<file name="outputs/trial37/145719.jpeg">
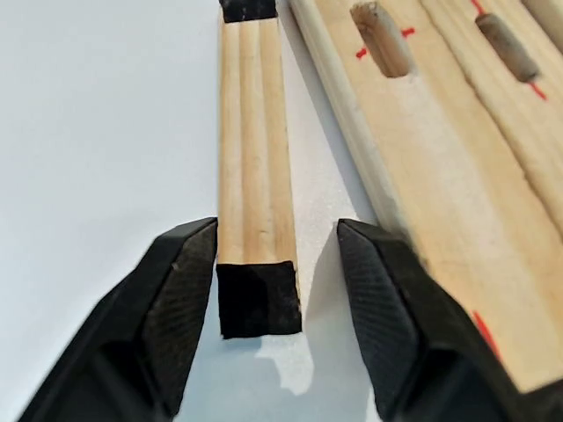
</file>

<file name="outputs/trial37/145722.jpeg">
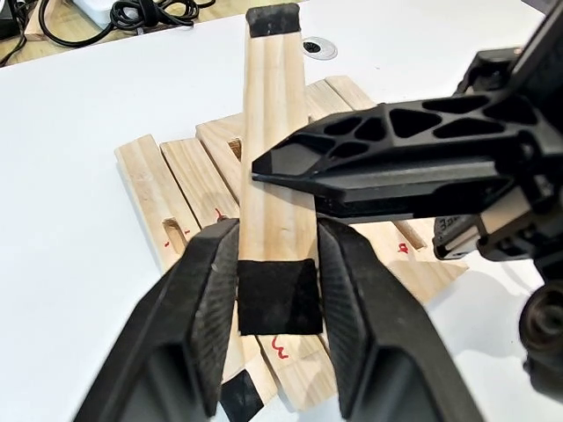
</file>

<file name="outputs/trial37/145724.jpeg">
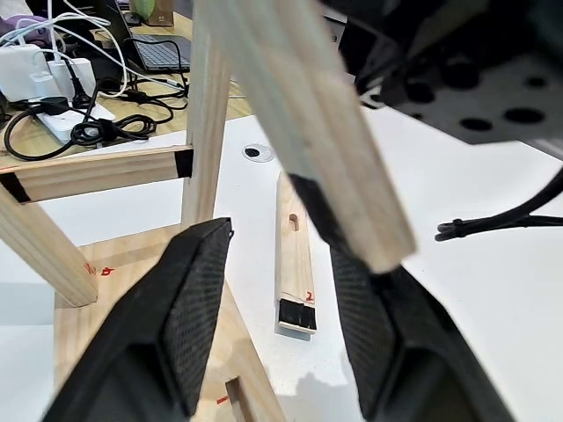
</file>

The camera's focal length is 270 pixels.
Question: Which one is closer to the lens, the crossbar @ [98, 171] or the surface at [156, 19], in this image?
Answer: crossbar @ [98, 171]

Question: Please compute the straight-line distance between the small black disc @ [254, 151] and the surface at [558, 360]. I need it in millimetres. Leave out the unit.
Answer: 475

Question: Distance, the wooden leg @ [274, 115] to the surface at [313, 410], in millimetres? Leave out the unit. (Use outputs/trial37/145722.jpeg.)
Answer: 182

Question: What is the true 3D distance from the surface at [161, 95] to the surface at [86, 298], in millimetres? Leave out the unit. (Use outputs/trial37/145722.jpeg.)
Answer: 229

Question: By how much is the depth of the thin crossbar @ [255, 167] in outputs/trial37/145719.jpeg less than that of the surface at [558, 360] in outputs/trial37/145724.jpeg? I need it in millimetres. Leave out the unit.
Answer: 170

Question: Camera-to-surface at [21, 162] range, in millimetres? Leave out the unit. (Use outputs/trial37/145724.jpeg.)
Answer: 374

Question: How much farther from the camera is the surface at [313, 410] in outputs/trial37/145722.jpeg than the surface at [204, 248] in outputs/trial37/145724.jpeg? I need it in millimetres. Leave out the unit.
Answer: 99

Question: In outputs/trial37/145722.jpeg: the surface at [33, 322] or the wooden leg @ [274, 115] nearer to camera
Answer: wooden leg @ [274, 115]

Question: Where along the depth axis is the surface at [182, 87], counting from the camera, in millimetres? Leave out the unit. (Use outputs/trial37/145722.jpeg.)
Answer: 318

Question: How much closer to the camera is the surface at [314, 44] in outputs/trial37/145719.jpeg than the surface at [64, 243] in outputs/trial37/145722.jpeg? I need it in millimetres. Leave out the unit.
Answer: 96

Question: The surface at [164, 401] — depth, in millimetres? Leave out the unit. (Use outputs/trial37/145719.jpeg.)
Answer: 61

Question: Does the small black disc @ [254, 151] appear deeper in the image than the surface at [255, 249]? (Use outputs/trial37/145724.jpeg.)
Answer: Yes

